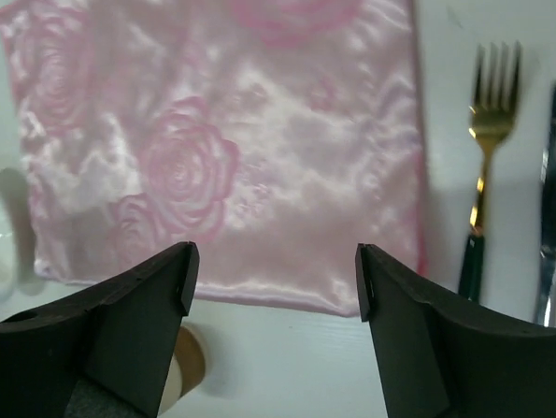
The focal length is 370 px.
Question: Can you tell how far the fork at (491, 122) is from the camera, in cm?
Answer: 21.1 centimeters

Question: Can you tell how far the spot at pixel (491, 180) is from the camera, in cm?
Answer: 21.6 centimeters

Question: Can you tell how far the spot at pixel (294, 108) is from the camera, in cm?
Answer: 27.8 centimeters

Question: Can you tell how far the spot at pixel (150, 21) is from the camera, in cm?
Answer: 35.1 centimeters

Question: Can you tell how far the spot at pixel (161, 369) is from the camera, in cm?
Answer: 11.8 centimeters

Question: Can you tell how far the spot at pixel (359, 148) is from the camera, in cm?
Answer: 25.4 centimeters

